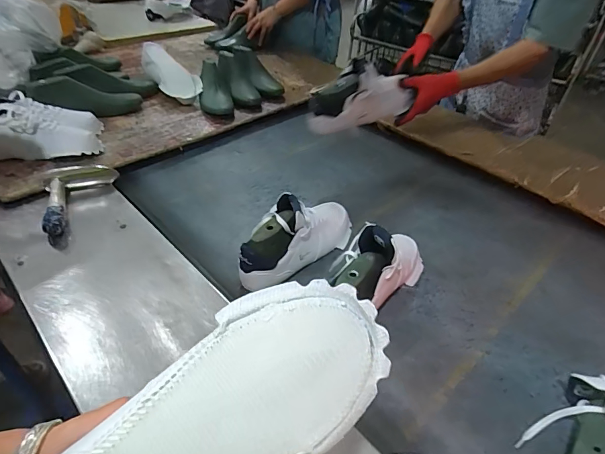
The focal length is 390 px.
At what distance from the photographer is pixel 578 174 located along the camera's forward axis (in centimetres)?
97.1

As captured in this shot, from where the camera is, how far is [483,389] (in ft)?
1.882

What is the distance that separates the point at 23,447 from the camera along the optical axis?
287 millimetres

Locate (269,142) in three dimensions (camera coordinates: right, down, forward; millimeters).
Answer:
(-93, -241, 1112)

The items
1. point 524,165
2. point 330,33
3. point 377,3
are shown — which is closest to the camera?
point 524,165

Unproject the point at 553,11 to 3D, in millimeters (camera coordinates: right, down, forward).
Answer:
(561, -482, 876)

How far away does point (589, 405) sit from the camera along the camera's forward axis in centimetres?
52.9

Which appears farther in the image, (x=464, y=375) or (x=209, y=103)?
(x=209, y=103)

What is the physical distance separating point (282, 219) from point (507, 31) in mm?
814

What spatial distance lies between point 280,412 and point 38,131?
0.910 metres

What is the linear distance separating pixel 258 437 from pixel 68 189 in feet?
2.548

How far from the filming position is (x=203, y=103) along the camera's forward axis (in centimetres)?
112.2

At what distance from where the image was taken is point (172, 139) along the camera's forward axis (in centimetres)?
102.0

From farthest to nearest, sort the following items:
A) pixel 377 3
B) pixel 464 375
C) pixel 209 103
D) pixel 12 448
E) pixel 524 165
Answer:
1. pixel 377 3
2. pixel 209 103
3. pixel 524 165
4. pixel 464 375
5. pixel 12 448

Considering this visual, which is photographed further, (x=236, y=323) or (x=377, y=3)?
(x=377, y=3)

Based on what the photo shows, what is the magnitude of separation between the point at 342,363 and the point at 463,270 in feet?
1.865

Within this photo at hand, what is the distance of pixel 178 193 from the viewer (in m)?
0.921

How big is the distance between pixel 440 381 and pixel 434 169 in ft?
1.918

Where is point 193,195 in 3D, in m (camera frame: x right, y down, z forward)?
(-0.255, -0.073, 0.915)

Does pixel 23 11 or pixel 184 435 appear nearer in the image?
pixel 184 435

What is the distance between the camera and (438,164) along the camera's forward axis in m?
1.018

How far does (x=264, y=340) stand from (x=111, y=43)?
167.7cm

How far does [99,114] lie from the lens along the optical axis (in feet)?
3.456
